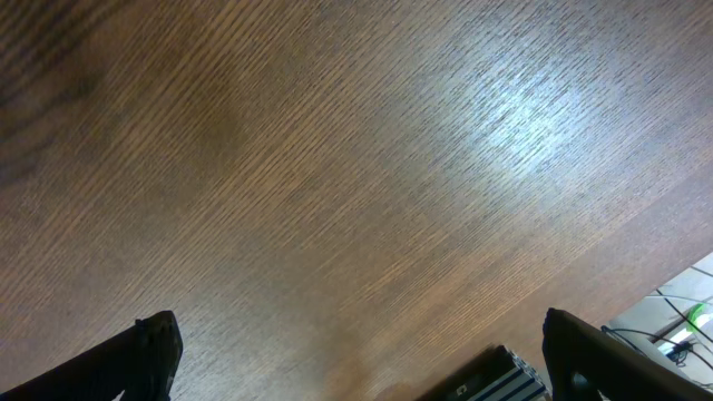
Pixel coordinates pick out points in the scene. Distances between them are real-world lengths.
the spot at column 498, row 341 distance from the spot at column 685, row 183: 0.174 meters
the spot at column 497, row 147 depth (from camera): 0.205 meters
distant one of the spot at column 498, row 341, the spot at column 606, row 203: The spot at column 498, row 341
the spot at column 685, row 183 camera distance: 0.243 meters
the spot at column 284, row 40 vs the spot at column 204, row 310 nearer camera: The spot at column 284, row 40
the spot at column 338, row 185 z distance from camera: 0.199 meters
point-to-point distance the spot at column 284, row 40–the spot at column 204, row 310: 0.169 meters
